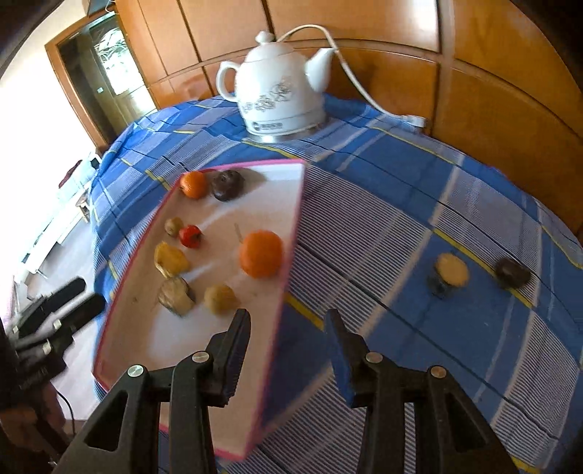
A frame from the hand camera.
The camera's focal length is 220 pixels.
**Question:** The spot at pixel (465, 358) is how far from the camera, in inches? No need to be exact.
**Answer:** 5

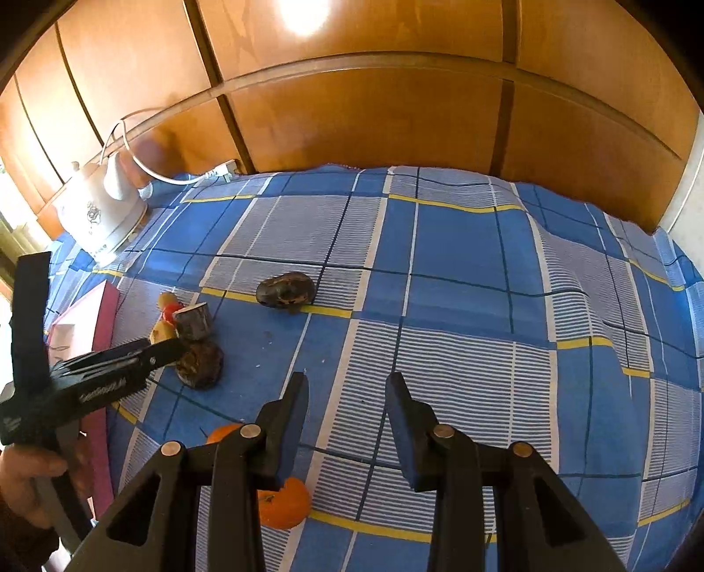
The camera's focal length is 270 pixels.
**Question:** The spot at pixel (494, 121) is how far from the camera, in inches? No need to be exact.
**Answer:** 10

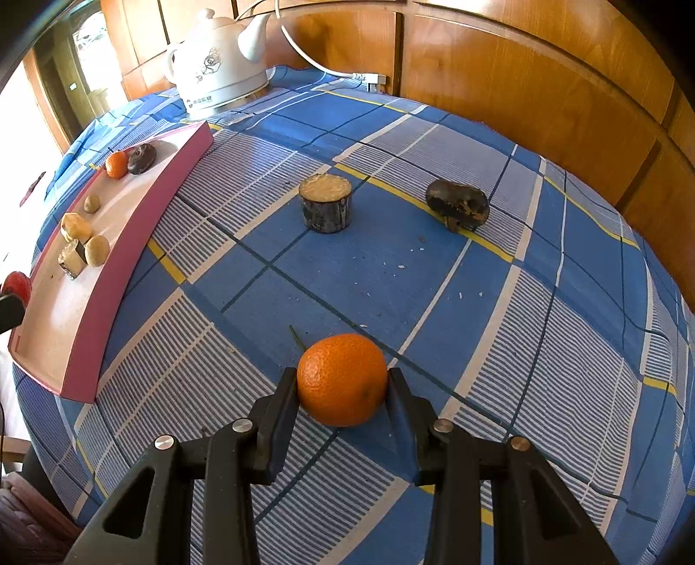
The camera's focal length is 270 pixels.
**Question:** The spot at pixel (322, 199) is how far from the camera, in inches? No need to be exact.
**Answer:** 6

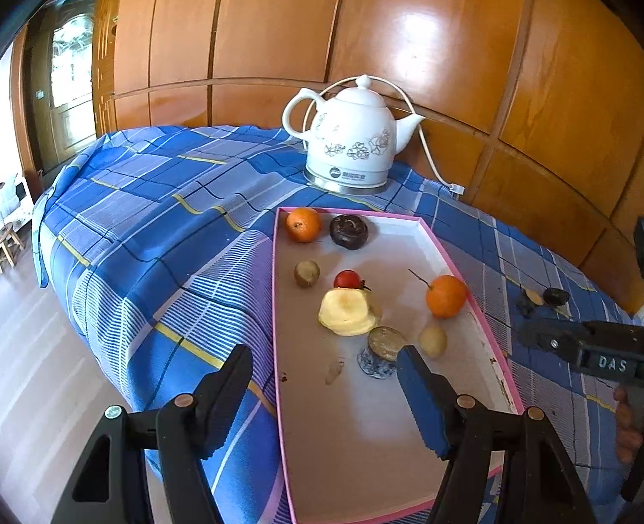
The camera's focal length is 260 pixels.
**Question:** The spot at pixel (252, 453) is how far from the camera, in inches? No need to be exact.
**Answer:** 5

